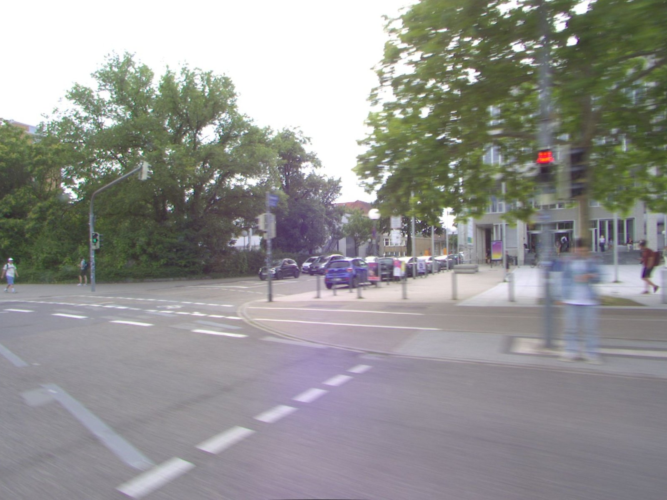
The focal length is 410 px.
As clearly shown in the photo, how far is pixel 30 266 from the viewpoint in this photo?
27584mm

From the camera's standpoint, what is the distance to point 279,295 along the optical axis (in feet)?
61.7

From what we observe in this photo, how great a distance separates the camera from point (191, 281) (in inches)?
1148

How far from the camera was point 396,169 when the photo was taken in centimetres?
1272

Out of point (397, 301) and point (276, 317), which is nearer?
point (276, 317)

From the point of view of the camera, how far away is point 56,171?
28.4 meters

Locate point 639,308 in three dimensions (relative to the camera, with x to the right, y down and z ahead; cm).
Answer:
(769, 141, 1059)

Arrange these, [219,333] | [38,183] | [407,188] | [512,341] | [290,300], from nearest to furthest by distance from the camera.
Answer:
1. [512,341]
2. [219,333]
3. [407,188]
4. [290,300]
5. [38,183]

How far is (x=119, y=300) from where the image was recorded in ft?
52.0

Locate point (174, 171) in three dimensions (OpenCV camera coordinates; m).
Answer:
(-10.88, -5.16, 27.68)

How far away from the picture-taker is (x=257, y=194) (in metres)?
32.4

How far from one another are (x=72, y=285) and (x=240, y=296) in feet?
45.6

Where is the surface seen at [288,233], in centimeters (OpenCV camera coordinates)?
(-466, -166, 4226)

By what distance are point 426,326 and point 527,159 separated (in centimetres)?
653

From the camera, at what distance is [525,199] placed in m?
15.0

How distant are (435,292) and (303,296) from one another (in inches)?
238

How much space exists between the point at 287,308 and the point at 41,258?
23398 millimetres

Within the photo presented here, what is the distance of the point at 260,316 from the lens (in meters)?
11.6

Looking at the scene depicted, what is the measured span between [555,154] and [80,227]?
35173 mm

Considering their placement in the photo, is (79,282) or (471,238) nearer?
(79,282)

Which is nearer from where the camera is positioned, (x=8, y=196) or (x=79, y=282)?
(x=79, y=282)

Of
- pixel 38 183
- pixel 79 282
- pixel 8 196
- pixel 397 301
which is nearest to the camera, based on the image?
pixel 397 301

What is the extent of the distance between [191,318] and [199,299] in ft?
19.1
